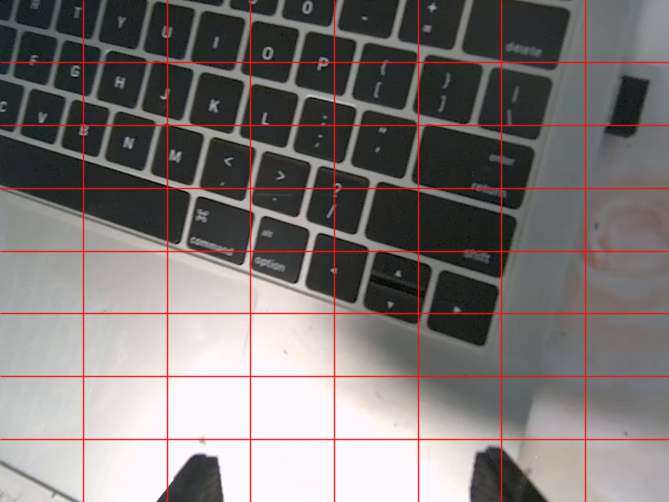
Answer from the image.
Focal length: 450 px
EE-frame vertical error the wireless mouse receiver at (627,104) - up: 5.7 cm
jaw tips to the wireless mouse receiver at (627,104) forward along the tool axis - 6.2 cm
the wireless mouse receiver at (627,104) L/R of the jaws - right
